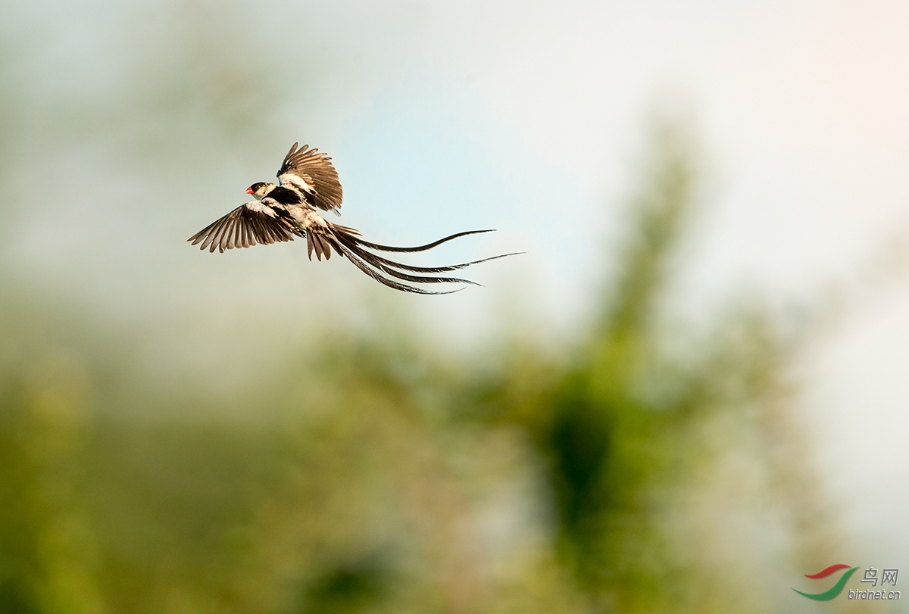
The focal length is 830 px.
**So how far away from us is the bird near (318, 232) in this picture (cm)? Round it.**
~68 cm

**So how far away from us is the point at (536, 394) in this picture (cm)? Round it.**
~78 cm

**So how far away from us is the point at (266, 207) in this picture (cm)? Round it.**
~68 cm

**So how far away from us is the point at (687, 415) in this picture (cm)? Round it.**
~74 cm

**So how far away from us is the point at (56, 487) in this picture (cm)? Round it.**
~69 cm

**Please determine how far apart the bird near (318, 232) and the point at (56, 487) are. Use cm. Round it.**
~31 cm

